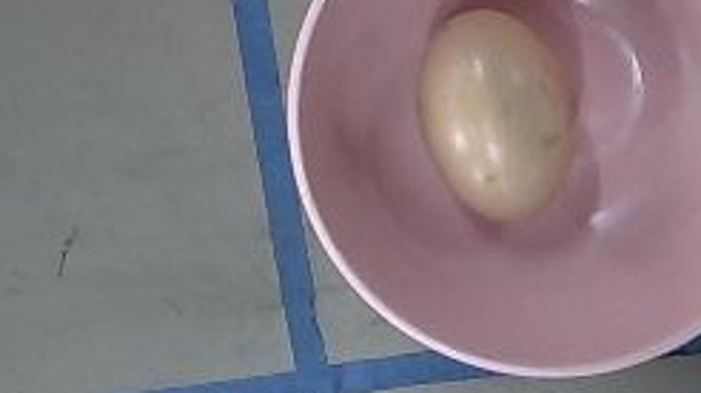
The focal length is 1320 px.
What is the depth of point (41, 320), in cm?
40.8
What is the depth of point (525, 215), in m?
0.363
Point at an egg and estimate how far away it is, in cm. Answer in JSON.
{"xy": [497, 106], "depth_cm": 35.1}
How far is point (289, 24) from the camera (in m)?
0.386
